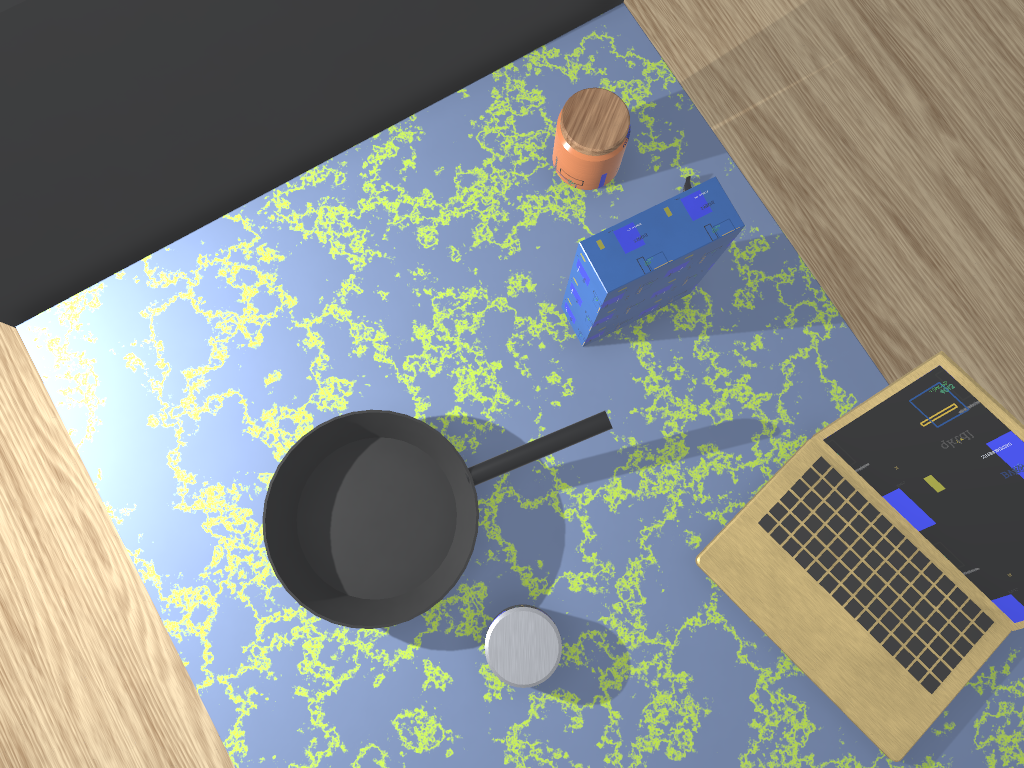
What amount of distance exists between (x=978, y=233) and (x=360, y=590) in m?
1.489

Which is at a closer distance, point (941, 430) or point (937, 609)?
point (941, 430)

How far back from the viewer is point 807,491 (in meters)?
0.888

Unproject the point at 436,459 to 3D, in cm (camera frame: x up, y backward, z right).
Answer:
(-8.9, -89.3, -8.9)

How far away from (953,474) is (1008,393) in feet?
3.027

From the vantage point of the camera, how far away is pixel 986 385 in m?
1.554

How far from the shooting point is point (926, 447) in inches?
32.01

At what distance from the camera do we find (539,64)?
99.8 cm

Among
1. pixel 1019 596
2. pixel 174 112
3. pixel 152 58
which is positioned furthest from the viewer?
pixel 1019 596

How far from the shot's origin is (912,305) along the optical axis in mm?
1583

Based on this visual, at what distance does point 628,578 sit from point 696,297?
1.151ft

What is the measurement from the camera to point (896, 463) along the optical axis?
846mm

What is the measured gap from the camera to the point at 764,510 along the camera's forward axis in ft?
2.899

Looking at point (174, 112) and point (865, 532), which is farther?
point (865, 532)

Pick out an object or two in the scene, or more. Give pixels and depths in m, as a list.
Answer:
- box (648, 260): 0.720 m
- jar (591, 138): 0.869 m

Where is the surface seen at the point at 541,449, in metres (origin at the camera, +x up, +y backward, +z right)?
(-0.073, -0.845, 0.033)

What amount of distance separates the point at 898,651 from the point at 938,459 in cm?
22.6

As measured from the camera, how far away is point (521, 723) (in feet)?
2.785
